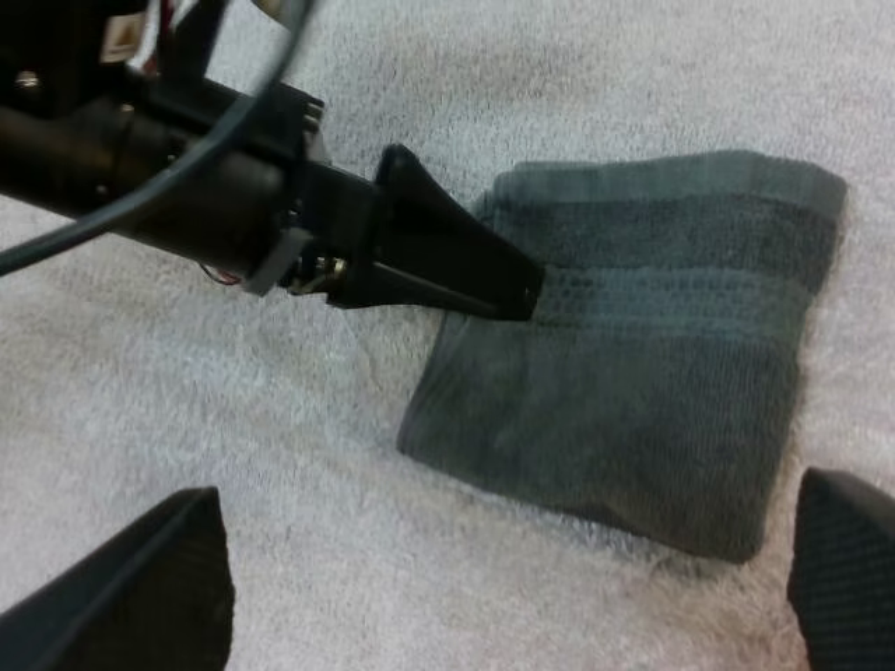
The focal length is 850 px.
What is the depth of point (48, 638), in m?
0.071
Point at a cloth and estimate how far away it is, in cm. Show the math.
Location: (632, 411)
Edges: (575, 513), (661, 161)
Apparent size = sqrt((661 - 575)**2 + (513 - 161)**2) = 362 px
True size ~ 15.2 cm
Distance from the camera = focal length * true size / apparent size = 850 * 15.2 / 362 = 35.7 cm
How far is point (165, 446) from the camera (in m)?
0.435
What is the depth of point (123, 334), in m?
0.469
